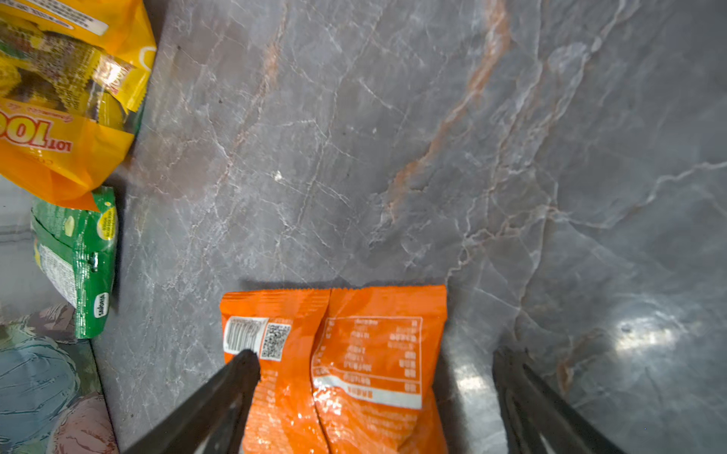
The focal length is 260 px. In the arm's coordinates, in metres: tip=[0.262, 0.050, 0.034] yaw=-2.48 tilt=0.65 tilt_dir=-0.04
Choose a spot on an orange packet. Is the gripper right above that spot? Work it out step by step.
Orange packet: pixel (382, 327)
Where the gripper would land: (377, 356)
Gap right in the picture ≈ -0.002 m
Gap up in the picture ≈ 0.008 m
Picture right, in the arm's axes = (cos(yaw), sin(yaw)) = (cos(-2.48), sin(-2.48)) = (-0.789, -0.614)
Picture up, in the arm's axes = (-sin(yaw), cos(yaw)) = (0.614, -0.789)
Move = gap right × picture right + gap up × picture up = -0.002 × (-0.789, -0.614) + 0.008 × (0.614, -0.789) = (0.006, -0.005) m
New position = tip + move = (0.262, 0.050) + (0.006, -0.005) = (0.268, 0.045) m
Length of the move = √(0.006² + (-0.005)²) = 0.008 m
Lined up (within 0.02 m)? 0.008 < 0.02, so yes
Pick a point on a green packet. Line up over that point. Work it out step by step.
Green packet: pixel (74, 233)
Where the gripper would land: (377, 356)
Gap right in the picture ≈ -0.292 m
Gap up in the picture ≈ 0.029 m
Picture right, in the arm's axes = (cos(yaw), sin(yaw)) = (cos(-2.48), sin(-2.48)) = (-0.789, -0.614)
Picture up, in the arm's axes = (-sin(yaw), cos(yaw)) = (0.614, -0.789)
Move = gap right × picture right + gap up × picture up = -0.292 × (-0.789, -0.614) + 0.029 × (0.614, -0.789) = (0.248, 0.156) m
New position = tip + move = (0.262, 0.050) + (0.248, 0.156) = (0.510, 0.206) m
Length of the move = √(0.248² + 0.156²) = 0.293 m
Lined up before the move (within 0.02 m)? 0.293 ≥ 0.02, so no
